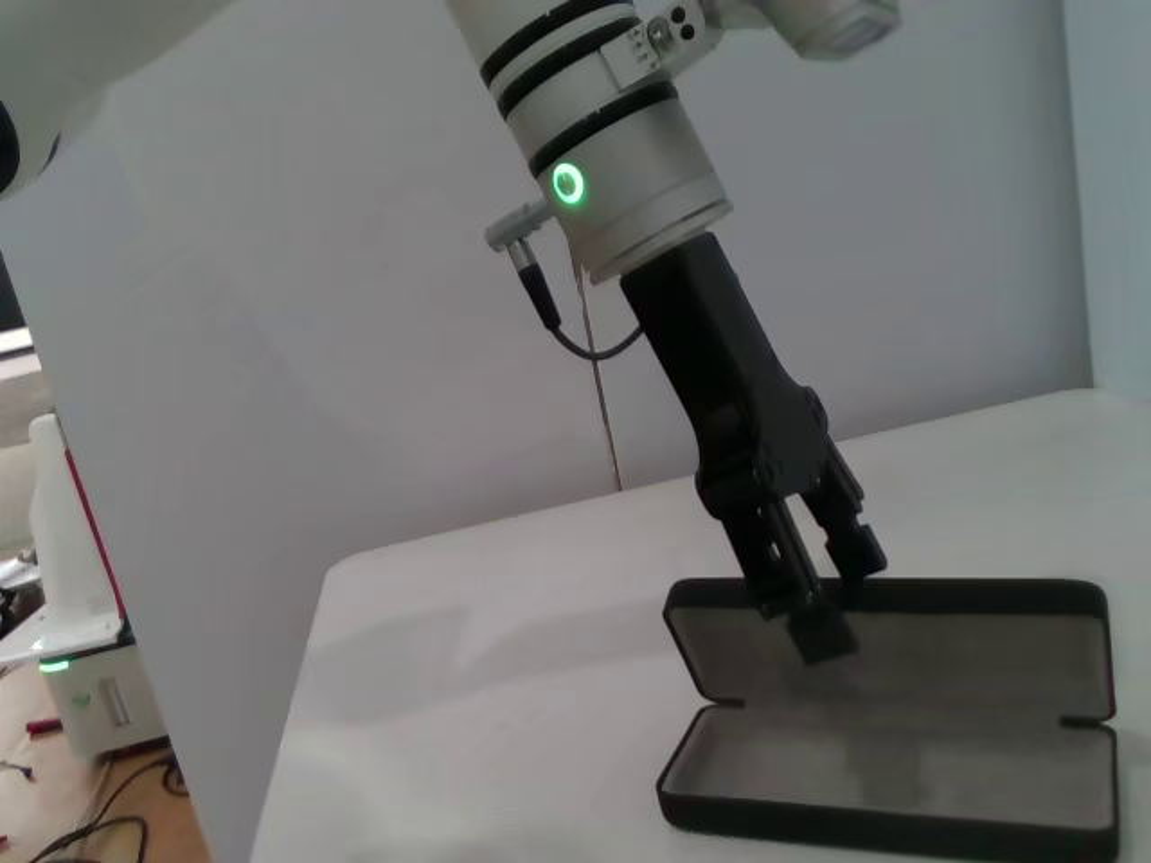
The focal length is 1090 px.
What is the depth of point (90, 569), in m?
1.899
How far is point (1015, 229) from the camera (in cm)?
78.8
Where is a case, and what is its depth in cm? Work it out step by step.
Location: (957, 738)
Edges: (696, 715), (1102, 722)
Apparent span = √((1102 - 696)² + (722 - 715)²) = 406 px
True span ≈ 16.0 cm
Distance from the camera = focal length · true span / apparent span = 1090 · 16.0 / 406 = 43.0 cm
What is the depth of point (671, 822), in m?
0.426
